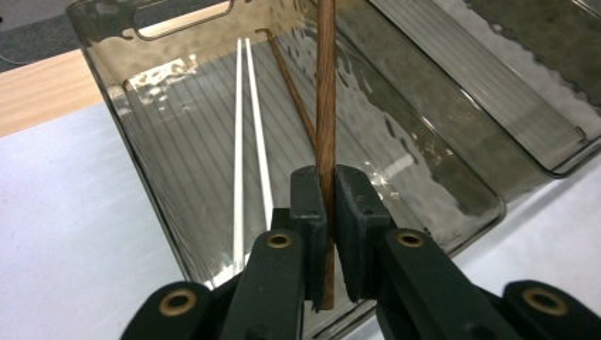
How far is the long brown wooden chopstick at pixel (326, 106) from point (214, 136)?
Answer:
It comes to 17.8 cm.
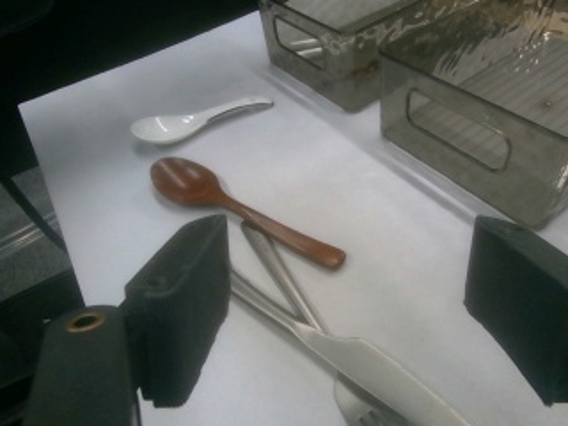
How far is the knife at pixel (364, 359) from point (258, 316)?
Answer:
It comes to 7.1 cm.
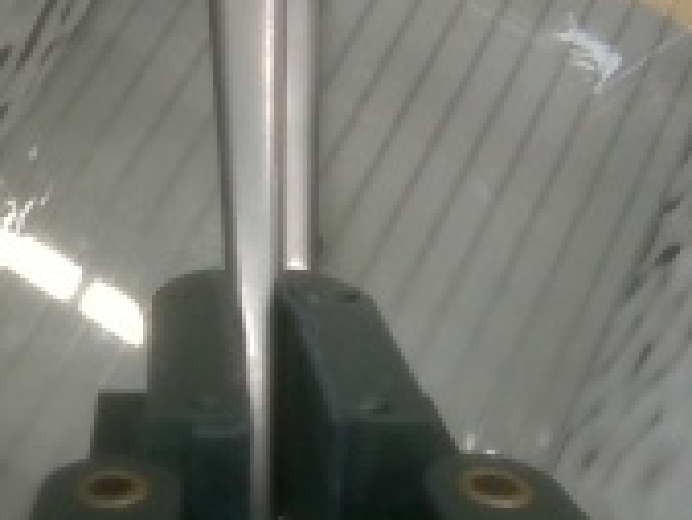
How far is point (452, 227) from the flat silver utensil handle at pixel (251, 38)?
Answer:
It comes to 14.3 cm.
